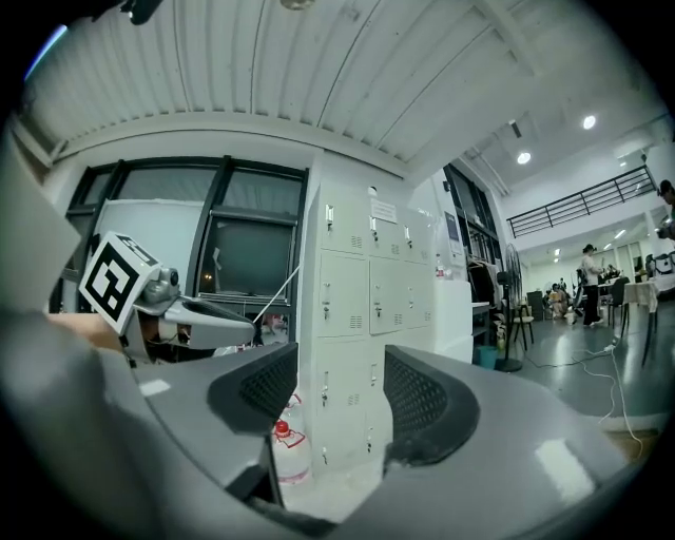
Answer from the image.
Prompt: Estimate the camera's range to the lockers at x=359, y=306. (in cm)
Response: 85.0 cm.

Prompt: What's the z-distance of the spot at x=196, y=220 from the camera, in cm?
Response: It's 123.6 cm away.

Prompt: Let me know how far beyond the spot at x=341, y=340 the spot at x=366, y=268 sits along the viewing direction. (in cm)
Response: Roughly 13.6 cm.

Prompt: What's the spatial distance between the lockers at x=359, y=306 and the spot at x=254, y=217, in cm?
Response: Roughly 128.5 cm.

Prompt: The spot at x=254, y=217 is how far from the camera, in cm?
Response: Around 140.2 cm.

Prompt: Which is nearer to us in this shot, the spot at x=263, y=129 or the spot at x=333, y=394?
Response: It looks like the spot at x=333, y=394 is nearer.

